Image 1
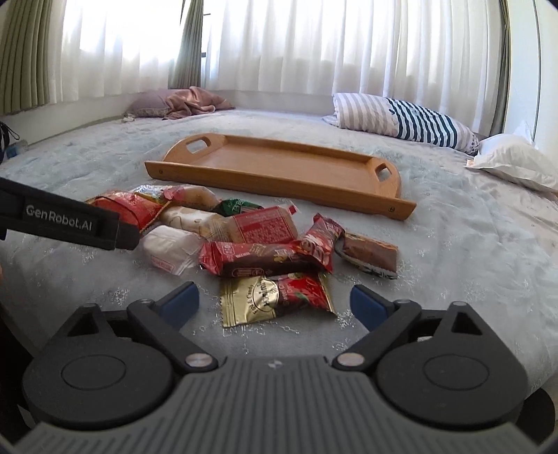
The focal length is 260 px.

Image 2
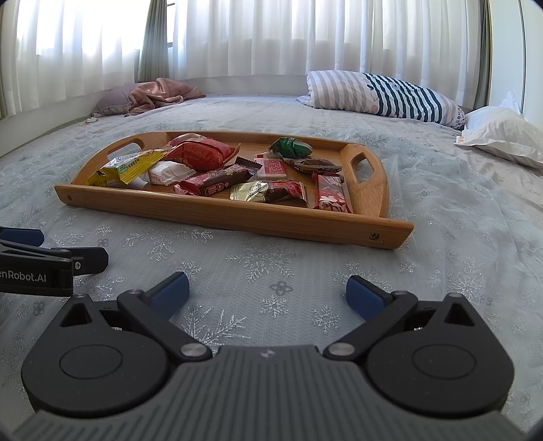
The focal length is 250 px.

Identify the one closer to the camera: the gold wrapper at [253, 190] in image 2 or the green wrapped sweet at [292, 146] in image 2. gold wrapper
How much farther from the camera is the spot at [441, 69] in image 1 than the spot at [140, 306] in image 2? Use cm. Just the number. 121.7
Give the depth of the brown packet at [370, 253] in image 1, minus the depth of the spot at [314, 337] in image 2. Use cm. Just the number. 7.4
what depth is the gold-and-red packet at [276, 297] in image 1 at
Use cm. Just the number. 15.3
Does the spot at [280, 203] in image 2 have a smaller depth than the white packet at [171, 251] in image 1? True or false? False.
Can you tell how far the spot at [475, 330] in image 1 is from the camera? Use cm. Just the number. 6.2
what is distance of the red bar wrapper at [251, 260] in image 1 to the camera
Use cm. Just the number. 17.5
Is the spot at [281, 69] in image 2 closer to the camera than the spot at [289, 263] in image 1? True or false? False.
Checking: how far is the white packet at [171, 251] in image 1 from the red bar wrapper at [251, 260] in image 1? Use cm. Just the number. 6.0
